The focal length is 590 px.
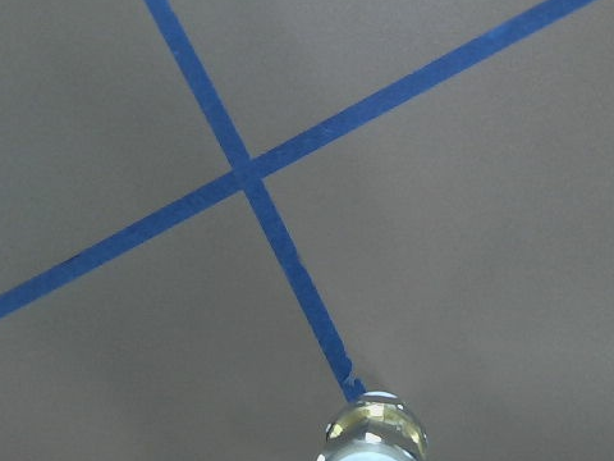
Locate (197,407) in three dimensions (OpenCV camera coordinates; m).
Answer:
(-0.052, 0.085, 0.282)

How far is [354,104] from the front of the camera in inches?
10.76

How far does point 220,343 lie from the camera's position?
281mm

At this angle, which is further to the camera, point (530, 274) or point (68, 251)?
point (68, 251)

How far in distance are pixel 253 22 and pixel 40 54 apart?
0.107m

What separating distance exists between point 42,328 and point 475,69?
0.240 m

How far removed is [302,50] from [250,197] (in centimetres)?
7.2

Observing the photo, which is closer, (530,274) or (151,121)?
(530,274)

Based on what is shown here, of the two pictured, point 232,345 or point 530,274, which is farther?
point 232,345

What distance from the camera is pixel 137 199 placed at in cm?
29.0

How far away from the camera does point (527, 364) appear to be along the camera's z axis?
257mm

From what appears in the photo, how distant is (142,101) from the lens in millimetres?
290

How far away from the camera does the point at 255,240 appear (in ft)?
0.917

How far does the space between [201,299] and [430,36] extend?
160 millimetres

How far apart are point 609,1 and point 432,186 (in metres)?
0.110

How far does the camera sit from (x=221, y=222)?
282mm

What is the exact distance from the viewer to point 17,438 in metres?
0.297

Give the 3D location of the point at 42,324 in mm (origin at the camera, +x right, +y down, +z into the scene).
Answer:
(-130, 46, 296)

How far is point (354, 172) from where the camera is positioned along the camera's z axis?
0.272m

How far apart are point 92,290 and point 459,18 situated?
0.214 metres

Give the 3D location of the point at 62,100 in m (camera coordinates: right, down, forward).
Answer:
(-0.119, -0.063, 0.297)
